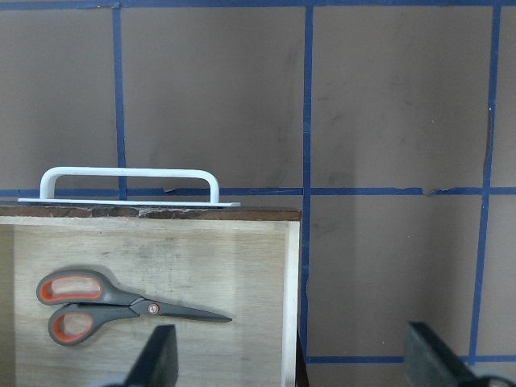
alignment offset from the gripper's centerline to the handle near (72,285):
204 millimeters to the left, 56 millimeters down.
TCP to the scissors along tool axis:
212 millimeters.
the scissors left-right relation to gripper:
Left.
